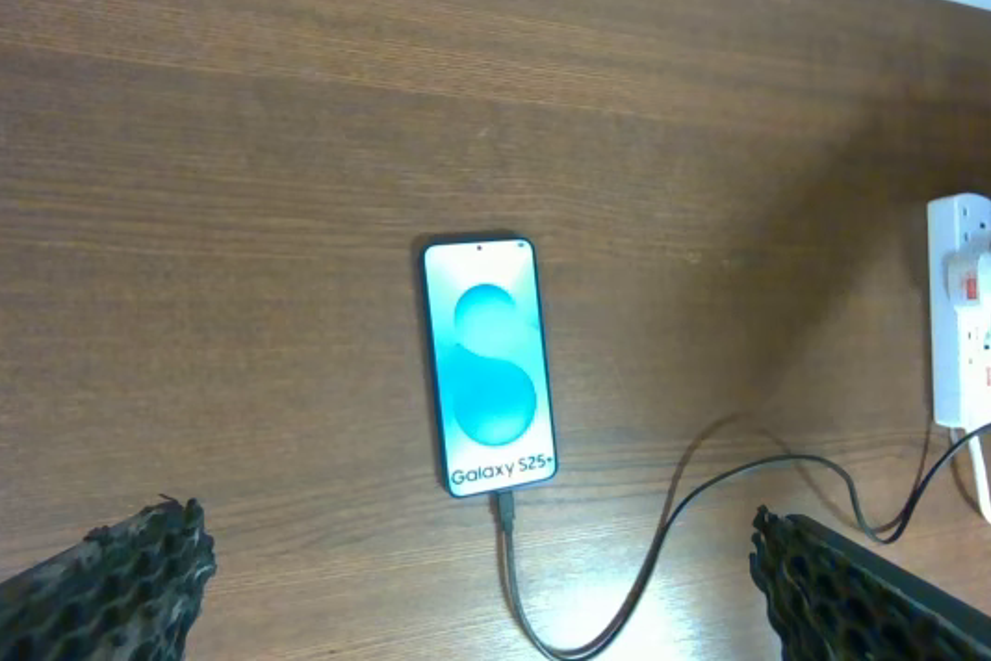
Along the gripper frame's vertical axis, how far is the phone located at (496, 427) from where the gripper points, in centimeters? down: 15 centimetres
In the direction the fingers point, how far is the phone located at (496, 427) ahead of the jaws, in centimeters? 24 centimetres
